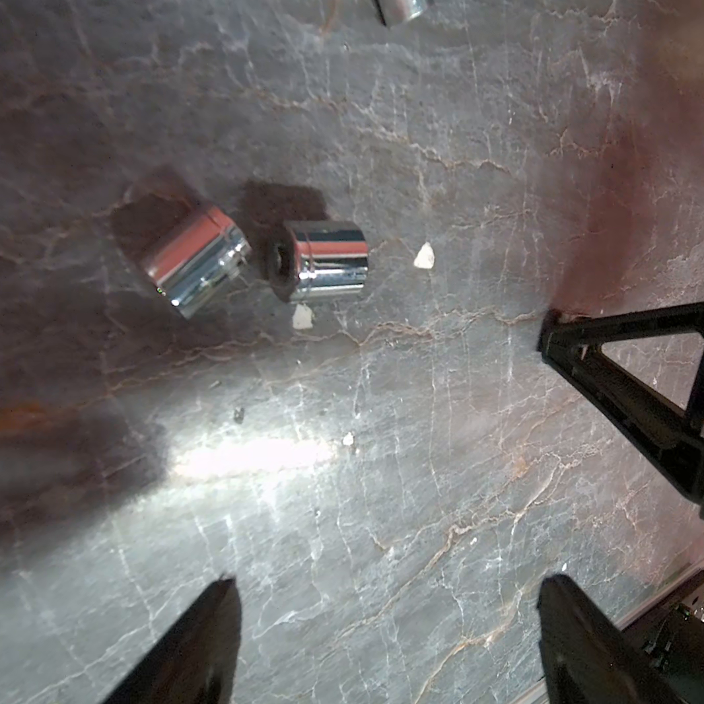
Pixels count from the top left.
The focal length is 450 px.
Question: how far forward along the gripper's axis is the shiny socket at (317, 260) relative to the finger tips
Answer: around 4.4 cm

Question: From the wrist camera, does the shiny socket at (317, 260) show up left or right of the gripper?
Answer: left

